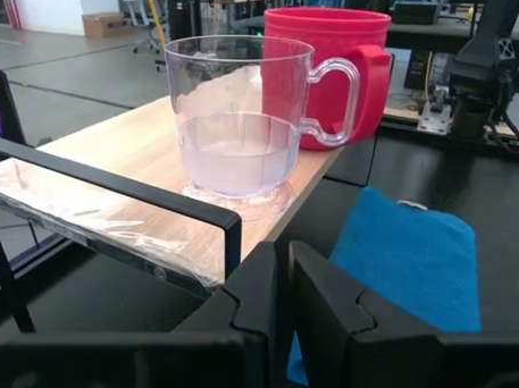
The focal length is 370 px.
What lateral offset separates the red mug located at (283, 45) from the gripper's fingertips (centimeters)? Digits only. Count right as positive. 0.8
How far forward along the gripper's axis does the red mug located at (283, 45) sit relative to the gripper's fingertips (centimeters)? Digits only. 12.3
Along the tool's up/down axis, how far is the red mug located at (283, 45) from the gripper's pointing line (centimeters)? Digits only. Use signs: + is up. 6.5
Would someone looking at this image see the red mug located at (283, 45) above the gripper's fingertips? yes
